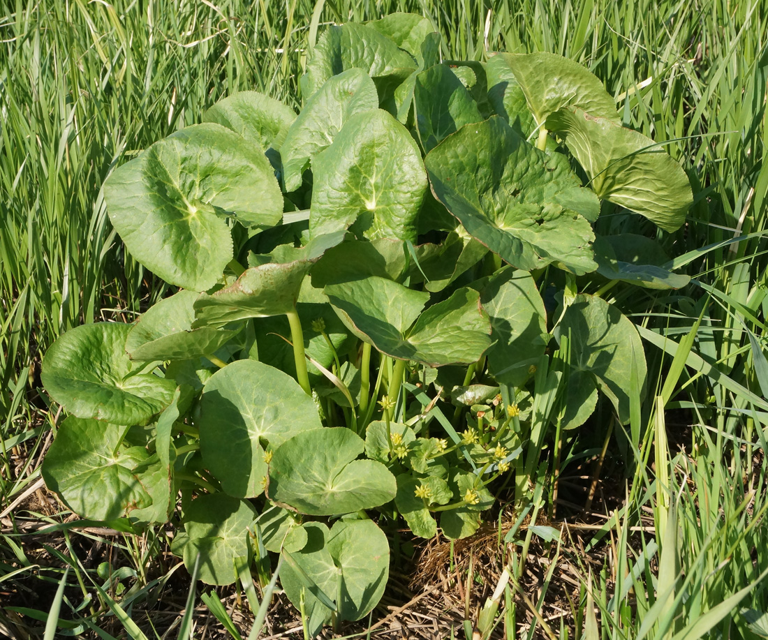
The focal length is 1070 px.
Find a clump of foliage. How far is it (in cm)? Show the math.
Pixel: (360, 308)
Endpoints: (84, 516), (614, 106)
Span in the image = √((614 − 84)² + (516 − 106)²) = 670 px
Real span ≈ 50.2 cm
Distance = focal length × real span ÷ span in the image = 1070 × 50.2 ÷ 670 = 80.2 cm
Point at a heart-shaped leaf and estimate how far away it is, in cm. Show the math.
Pixel: (191, 201)
Endpoints: (125, 244), (263, 155)
Span in the image = √((263 − 125)² + (244 − 155)²) = 164 px
Real span ≈ 12.3 cm
Distance = focal length × real span ÷ span in the image = 1070 × 12.3 ÷ 164 = 80.2 cm
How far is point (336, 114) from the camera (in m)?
0.826
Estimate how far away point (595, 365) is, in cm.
83.8
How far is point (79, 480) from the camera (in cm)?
79.1
